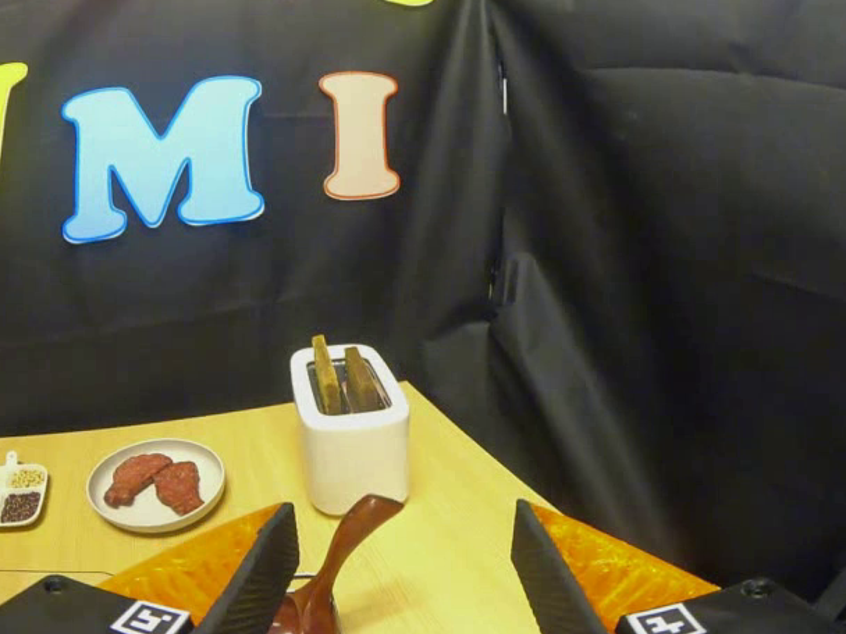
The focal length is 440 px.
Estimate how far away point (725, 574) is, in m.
0.584
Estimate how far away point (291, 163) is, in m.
0.739
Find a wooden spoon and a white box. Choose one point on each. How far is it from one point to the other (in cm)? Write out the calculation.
Wooden spoon: pixel (304, 626), depth: about 25.3 cm
White box: pixel (354, 442), depth: about 45.3 cm
Difference across the image: about 11.6 cm
Depth difference = 45.3 - 25.3 = 20.0 cm
Total distance = sqrt(difference across the image^2 + depth difference^2) = sqrt(11.6^2 + 20.0^2) = 23.1 cm
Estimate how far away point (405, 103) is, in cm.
82.0
